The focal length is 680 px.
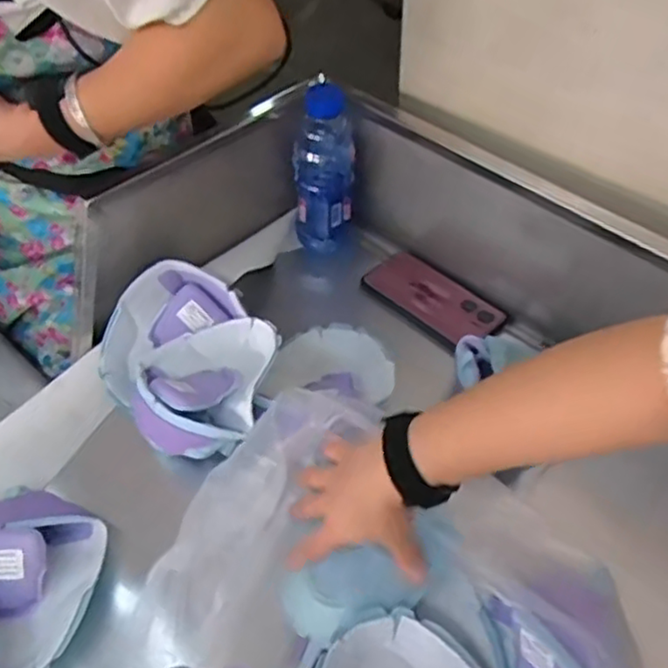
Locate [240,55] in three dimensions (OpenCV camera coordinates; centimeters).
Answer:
(-7.5, -22.4, 54.7)

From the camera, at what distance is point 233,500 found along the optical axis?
1.653ft

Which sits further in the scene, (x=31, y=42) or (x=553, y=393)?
(x=31, y=42)

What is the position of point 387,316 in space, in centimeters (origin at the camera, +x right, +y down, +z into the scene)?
(6.3, -2.0, 79.3)

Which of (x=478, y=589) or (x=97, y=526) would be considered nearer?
(x=478, y=589)

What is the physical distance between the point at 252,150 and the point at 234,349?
0.850 feet

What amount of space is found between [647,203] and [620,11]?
17.0 centimetres

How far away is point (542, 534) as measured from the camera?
517 mm

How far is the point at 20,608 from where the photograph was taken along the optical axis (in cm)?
57.8

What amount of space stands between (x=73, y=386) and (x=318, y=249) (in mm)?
344

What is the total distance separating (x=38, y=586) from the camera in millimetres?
568

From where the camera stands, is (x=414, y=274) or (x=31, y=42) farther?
(x=414, y=274)

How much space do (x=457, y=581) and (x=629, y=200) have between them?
1.268ft

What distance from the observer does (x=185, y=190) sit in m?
0.836

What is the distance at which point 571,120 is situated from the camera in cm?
64.8

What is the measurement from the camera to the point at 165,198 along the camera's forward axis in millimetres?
836

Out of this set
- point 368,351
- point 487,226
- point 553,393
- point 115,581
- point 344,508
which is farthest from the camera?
point 487,226

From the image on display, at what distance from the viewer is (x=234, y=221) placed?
864mm

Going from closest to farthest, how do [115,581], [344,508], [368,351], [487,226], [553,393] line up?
[553,393] → [344,508] → [115,581] → [368,351] → [487,226]

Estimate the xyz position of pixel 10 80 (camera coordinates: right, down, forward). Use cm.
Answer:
(-29.9, -23.5, 63.1)

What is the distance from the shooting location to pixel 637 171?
0.625m

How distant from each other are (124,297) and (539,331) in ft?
1.497

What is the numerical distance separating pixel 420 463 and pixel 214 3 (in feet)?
1.244
